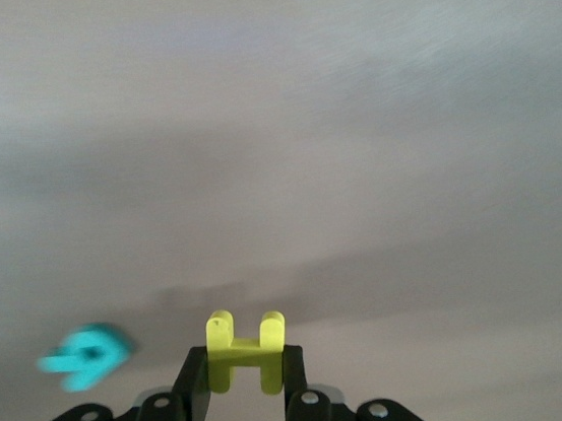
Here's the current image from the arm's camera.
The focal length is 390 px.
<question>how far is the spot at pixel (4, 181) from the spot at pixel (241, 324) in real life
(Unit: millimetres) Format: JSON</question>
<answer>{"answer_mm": 129}</answer>
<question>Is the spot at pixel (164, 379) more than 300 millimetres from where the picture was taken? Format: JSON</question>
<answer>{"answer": false}</answer>
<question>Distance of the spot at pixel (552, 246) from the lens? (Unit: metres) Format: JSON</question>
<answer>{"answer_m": 0.204}</answer>
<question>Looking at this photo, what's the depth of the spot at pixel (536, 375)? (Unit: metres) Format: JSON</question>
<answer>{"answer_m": 0.226}</answer>
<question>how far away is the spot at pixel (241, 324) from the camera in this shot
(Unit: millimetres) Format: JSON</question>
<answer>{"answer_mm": 201}</answer>
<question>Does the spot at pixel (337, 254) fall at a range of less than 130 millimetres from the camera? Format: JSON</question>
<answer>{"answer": false}</answer>
